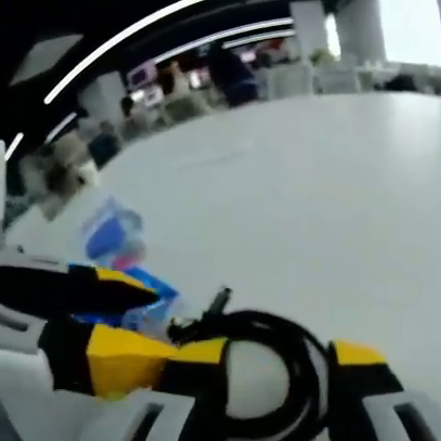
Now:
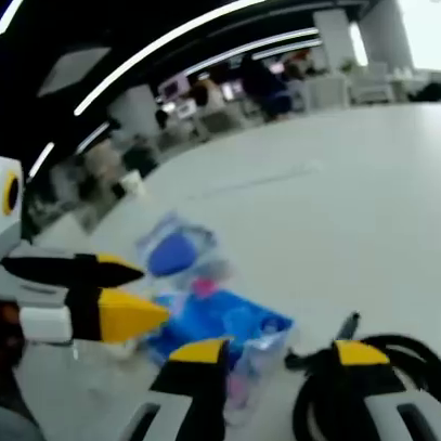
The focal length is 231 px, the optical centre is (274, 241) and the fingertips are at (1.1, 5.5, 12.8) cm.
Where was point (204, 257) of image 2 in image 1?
[128, 238]
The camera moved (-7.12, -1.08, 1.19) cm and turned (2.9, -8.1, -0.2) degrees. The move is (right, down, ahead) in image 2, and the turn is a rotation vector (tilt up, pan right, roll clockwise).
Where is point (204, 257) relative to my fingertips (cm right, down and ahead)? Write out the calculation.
Match in image 1: (128, 238)
Lens distortion: too large to triangulate
Depth ~ 28.4 cm
Right of the camera ~ -9.0 cm
Down from the camera ~ 2.1 cm
From the fingertips = (right, down, depth) - fingertips = (-9.0, 2.1, 28.4) - (1.1, 5.5, 12.8) = (-10.1, -3.4, 15.6) cm
Is that point where the fingertips would close? no
